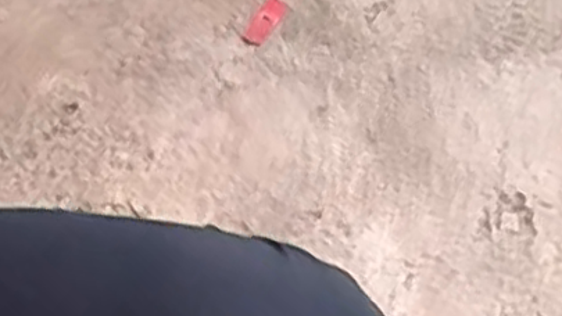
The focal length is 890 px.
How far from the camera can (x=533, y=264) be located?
1.038 metres

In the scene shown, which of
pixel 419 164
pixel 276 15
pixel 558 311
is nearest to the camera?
pixel 558 311

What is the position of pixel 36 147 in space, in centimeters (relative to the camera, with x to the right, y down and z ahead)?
(-29.4, -1.2, 106.2)

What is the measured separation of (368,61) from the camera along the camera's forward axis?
46.84 inches

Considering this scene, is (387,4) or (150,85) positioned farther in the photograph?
(387,4)

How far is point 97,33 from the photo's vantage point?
1.171 metres

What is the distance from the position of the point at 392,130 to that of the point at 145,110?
31.1 centimetres

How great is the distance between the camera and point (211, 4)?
122.9 centimetres

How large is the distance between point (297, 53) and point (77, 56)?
11.47 inches

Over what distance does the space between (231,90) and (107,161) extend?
19.5 cm

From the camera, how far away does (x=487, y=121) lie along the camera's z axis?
1.155m

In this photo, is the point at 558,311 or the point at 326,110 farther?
the point at 326,110

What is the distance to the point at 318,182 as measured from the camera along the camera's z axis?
1.065 metres

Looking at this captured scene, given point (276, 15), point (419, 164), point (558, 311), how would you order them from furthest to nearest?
1. point (276, 15)
2. point (419, 164)
3. point (558, 311)

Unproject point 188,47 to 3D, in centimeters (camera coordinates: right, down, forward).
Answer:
(-12.3, -14.7, 117.5)

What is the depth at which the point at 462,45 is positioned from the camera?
122.6 centimetres

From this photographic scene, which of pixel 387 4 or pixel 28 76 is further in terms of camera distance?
pixel 387 4

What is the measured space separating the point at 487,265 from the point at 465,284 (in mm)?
39

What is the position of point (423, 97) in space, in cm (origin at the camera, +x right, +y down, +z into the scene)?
(18.6, -7.9, 116.7)

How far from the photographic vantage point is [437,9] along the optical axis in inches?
49.50

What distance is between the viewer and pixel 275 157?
3.552 ft

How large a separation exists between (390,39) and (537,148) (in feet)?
0.818

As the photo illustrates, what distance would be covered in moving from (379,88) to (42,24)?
455mm
